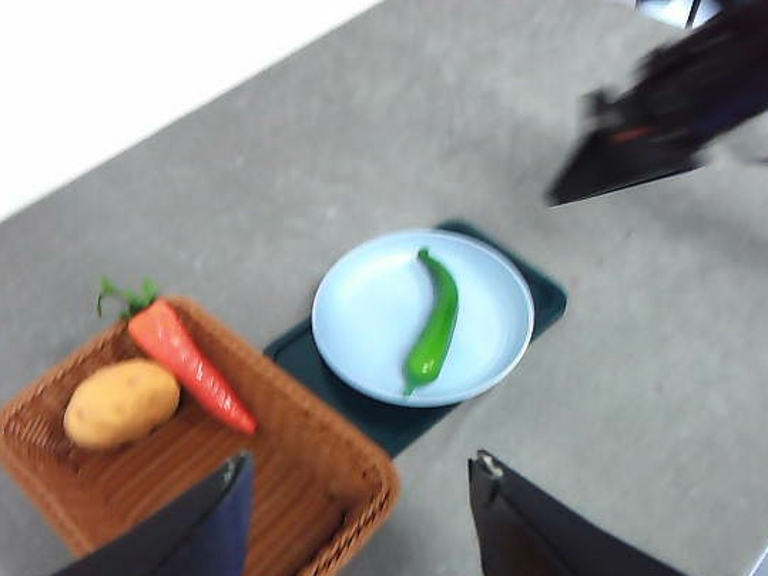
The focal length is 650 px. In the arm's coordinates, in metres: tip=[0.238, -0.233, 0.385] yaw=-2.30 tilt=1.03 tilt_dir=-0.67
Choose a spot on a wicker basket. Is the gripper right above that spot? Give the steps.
Wicker basket: pixel (312, 542)
Spot straight below the gripper: below the picture
Gap right in the picture ≈ -0.004 m
Gap up in the picture ≈ -0.027 m (measured in the arm's xy plane; from this camera angle, the point appears above the landing spot)
Picture right, in the arm's axes = (cos(yaw), sin(yaw)) = (cos(-2.30), sin(-2.30)) = (-0.666, -0.746)
Picture up, in the arm's axes = (-sin(yaw), cos(yaw)) = (0.746, -0.666)
Move = gap right · picture right + gap up · picture up = -0.004 · (-0.666, -0.746) + (-0.027) · (0.746, -0.666) = (-0.017, 0.021) m
New position = tip + move = (0.238, -0.233) + (-0.017, 0.021) = (0.221, -0.212) m
Distance to move = √((-0.017)² + 0.021²) = 0.027 m
Lined up (within 0.02 m)? 0.027 ≥ 0.02, so no
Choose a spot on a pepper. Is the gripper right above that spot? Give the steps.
Pepper: pixel (426, 357)
Spot straight below the gripper: below the picture
Gap right in the picture ≈ 0.025 m
Gap up in the picture ≈ 0.284 m
Picture right, in the arm's axes = (cos(yaw), sin(yaw)) = (cos(-2.30), sin(-2.30)) = (-0.666, -0.746)
Picture up, in the arm's axes = (-sin(yaw), cos(yaw)) = (0.746, -0.666)
Move = gap right · picture right + gap up · picture up = 0.025 · (-0.666, -0.746) + 0.284 · (0.746, -0.666) = (0.195, -0.208) m
New position = tip + move = (0.238, -0.233) + (0.195, -0.208) = (0.433, -0.441) m
Distance to move = √(0.195² + (-0.208)²) = 0.285 m
Lined up (within 0.02 m)? 0.285 ≥ 0.02, so no
